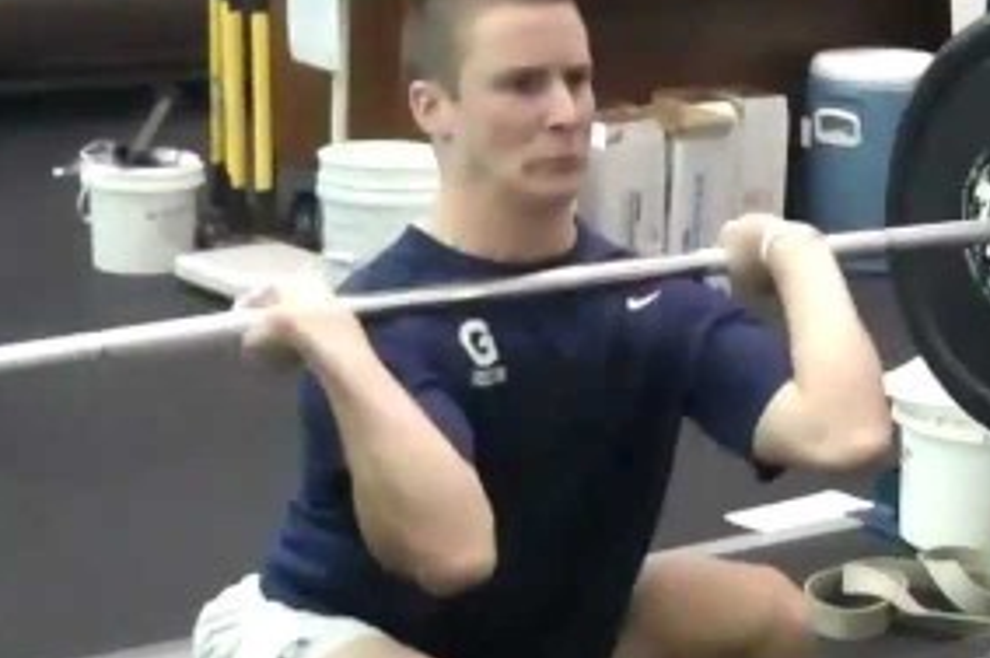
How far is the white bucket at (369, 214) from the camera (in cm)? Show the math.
Endpoints: (340, 140), (340, 274)
Physical size ≈ 23.6 cm
Size in pixels = 274 − 140 = 134 px
Focal length ≈ 2590 px
Distance from the camera = focal length × physical size / size in pixels = 2590 × 23.6 / 134 = 456.1 cm
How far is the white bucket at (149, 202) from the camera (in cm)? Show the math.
Endpoints: (153, 148), (153, 276)
Physical size ≈ 24.5 cm
Size in pixels = 276 − 148 = 128 px
Distance from the camera = focal length × physical size / size in pixels = 2590 × 24.5 / 128 = 495.7 cm
